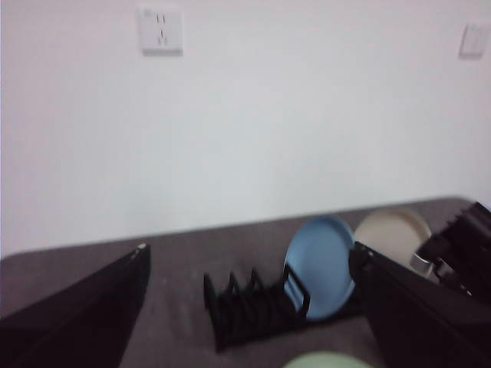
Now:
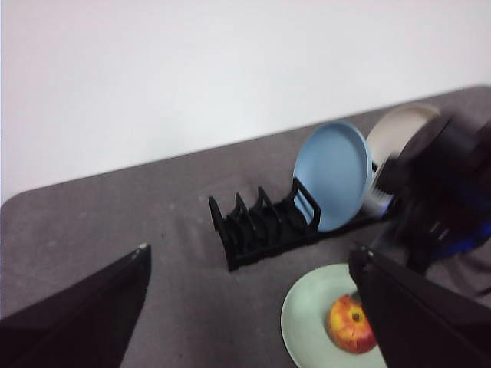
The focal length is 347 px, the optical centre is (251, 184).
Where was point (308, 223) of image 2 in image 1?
[297, 310]
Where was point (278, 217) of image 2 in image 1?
[269, 300]
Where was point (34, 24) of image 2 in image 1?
[70, 105]
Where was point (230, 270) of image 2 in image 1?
[217, 351]
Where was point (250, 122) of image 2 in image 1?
[246, 208]
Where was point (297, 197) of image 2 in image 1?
[287, 283]
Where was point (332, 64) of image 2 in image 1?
[324, 165]
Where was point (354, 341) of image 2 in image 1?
out of view
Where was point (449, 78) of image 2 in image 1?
[426, 188]
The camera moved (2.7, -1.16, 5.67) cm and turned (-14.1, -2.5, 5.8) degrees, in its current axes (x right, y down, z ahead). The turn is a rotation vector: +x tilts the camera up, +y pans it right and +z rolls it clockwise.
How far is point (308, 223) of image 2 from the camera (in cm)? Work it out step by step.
Match in image 1: (297, 310)
Lens distortion: small
Without the rotation = (297, 310) rotated by (14.1, 2.5, -5.8) degrees = (317, 215)
Shift in x = 317 − 308 = 9 px, too small to triangulate
Depth ≈ 64.8 cm
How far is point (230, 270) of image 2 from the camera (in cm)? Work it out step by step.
Match in image 1: (217, 351)
Lens distortion: small
Without the rotation = (217, 351) rotated by (14.1, 2.5, -5.8) degrees = (246, 257)
Shift in x = 246 − 230 = 16 px
Pixels from centre = 246 − 251 = -5 px
Depth = (focal length × move right − pixels from centre × move ahead) / shift = (347 × 2.7 − (-5) × 5.67) / 16 = (936.9 − (-28.35)) / 16 = 965.25 / 16 = 60.3 cm
